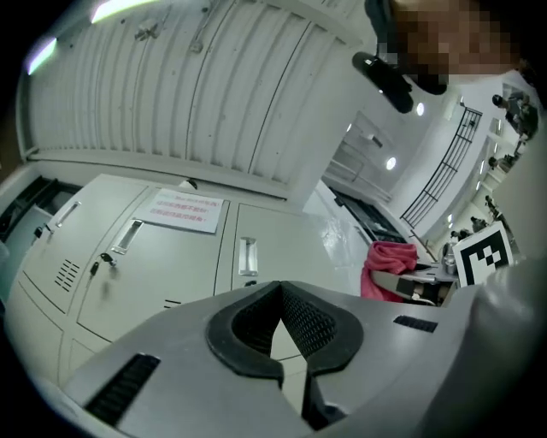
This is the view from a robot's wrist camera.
Find the depth of the paper notice seen at (183, 209). (Unit: feet)
Answer:
The depth is 1.0 feet.
Does the spot at pixel (212, 127) sit beyond the 2 feet mark from the camera? Answer yes or no.
Answer:
yes
What's the camera depth reading for the spot at pixel (323, 212)? (Unit: feet)
Answer:
I'd estimate 5.4 feet.
Measure how far the paper notice seen at (183, 209) and the spot at pixel (323, 212) are from each other. (Unit: feet)
Answer:
Close to 5.3 feet.
How much distance separates the camera from the spot at pixel (345, 181)? (Unit: feet)
Answer:
12.1 feet or so.
What is the direct line distance between the spot at pixel (212, 127) and the spot at pixel (345, 181)? (Unit: feet)
Answer:
It comes to 12.6 feet.
